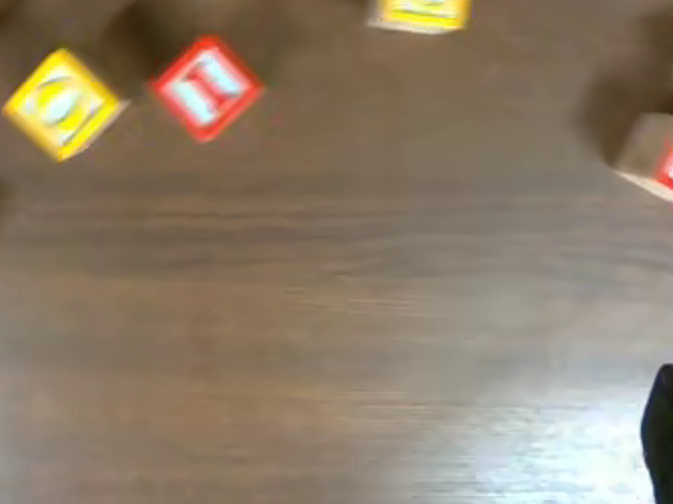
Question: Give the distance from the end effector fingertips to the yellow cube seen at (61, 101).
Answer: roughly 7.1 in

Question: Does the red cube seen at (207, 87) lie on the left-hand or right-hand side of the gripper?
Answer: From what I can see, left.

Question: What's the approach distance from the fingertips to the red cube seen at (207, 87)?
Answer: Around 6.5 in forward.

